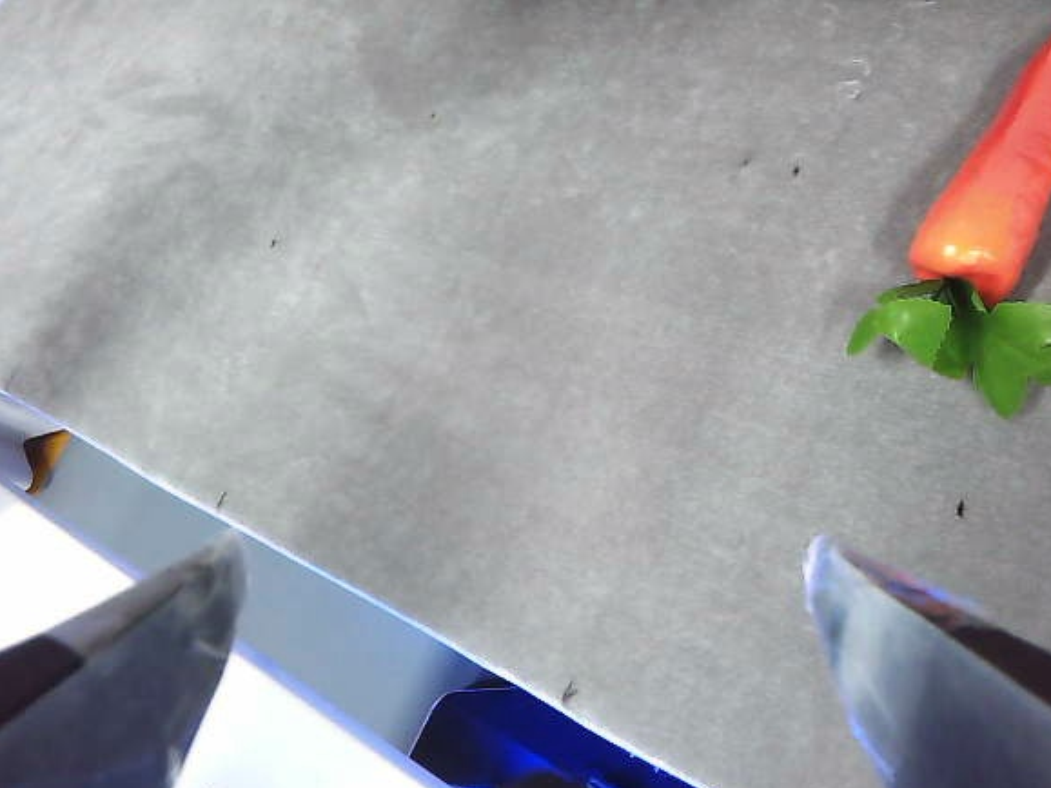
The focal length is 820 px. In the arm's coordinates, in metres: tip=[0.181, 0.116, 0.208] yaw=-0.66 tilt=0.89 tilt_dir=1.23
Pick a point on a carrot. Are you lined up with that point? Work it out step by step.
Carrot: at (977, 233)
Going straight down, the gripper lands at: (724, 700)
Error right in the image: about 0.110 m
Error up in the image: about 0.147 m
Image right, in the arm's axes = (cos(yaw), sin(yaw)) = (cos(-0.66), sin(-0.66)) = (0.790, -0.613)
Image up, in the arm's axes = (-sin(yaw), cos(yaw)) = (0.613, 0.790)
Move = error right * image right + error up * image up = 0.110 * (0.790, -0.613) + 0.147 * (0.613, 0.790) = (0.177, 0.049) m
Goal = tip + move = (0.181, 0.116) + (0.177, 0.049) = (0.358, 0.165) m
Distance to move = sqrt(0.177^2 + 0.049^2) = 0.184 m
Lined up (within 0.02 m)? 0.184 >= 0.02, so no
